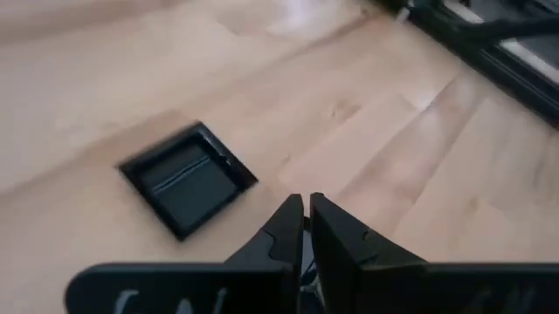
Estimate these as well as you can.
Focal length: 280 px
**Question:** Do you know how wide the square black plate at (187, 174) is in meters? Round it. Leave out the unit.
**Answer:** 0.06

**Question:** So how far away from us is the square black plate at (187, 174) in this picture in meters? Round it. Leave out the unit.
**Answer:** 0.19

